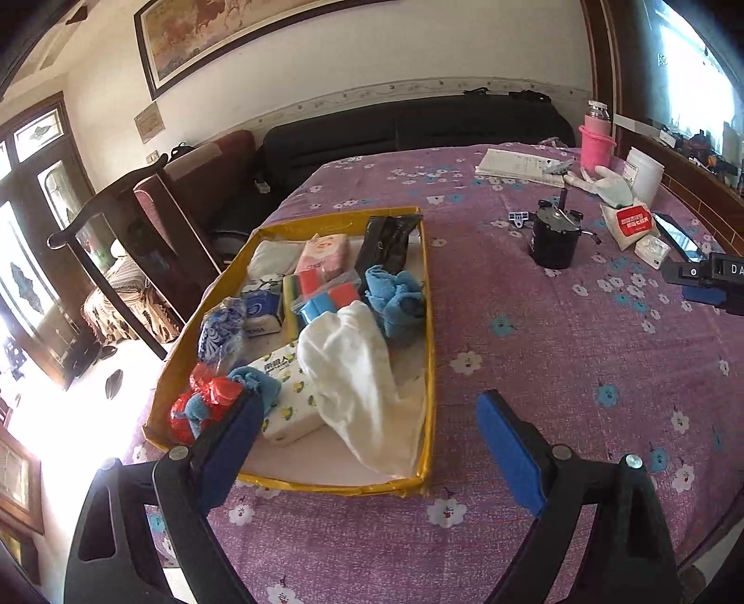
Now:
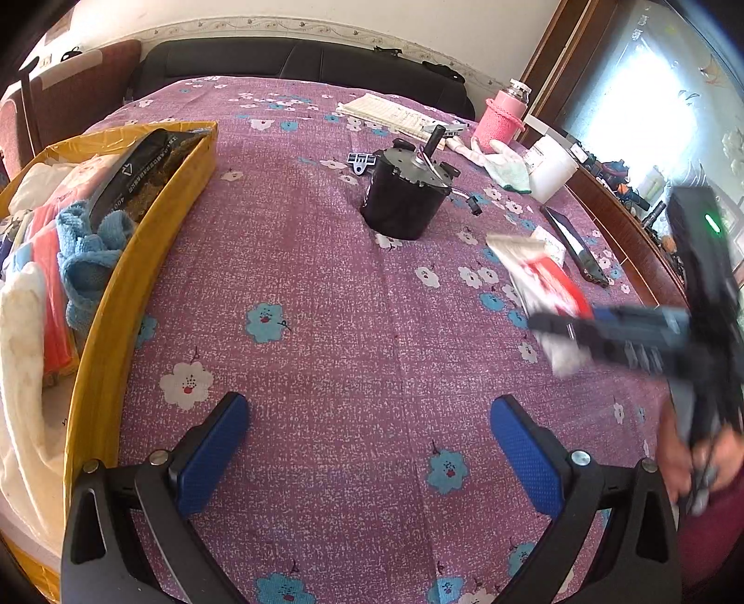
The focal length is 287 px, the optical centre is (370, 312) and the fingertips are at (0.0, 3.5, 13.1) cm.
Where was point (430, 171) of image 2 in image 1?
[565, 219]
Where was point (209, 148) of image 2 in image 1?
[422, 225]
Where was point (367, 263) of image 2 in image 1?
[545, 287]
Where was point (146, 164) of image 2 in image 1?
[388, 241]
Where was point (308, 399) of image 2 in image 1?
[533, 361]
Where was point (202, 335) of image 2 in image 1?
[469, 337]
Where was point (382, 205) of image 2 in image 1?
[543, 250]
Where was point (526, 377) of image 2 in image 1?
[648, 342]
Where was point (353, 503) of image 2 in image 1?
[562, 412]
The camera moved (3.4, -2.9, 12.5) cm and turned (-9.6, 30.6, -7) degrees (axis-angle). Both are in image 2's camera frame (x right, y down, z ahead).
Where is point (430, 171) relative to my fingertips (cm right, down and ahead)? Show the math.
Match in image 1: (565, 219)
Lens distortion: too large to triangulate
Estimated depth ≈ 19.1 cm
Right of the camera ≈ 4.5 cm
Down from the camera ≈ -10.5 cm
Offset = (right, down, depth) - fingertips = (4.5, -10.5, 19.1) - (0.0, 3.5, 13.1) = (4.5, -14.0, 6.0) cm
Between the fingers? no
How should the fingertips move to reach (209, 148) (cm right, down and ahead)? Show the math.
Match in image 1: (422, 225)
Lens distortion: too large to triangulate
Estimated depth ≈ 17.0 cm
Right of the camera ≈ -12.6 cm
Down from the camera ≈ -12.8 cm
Offset = (right, down, depth) - fingertips = (-12.6, -12.8, 17.0) - (0.0, 3.5, 13.1) = (-12.6, -16.3, 3.9) cm
Between the fingers? no
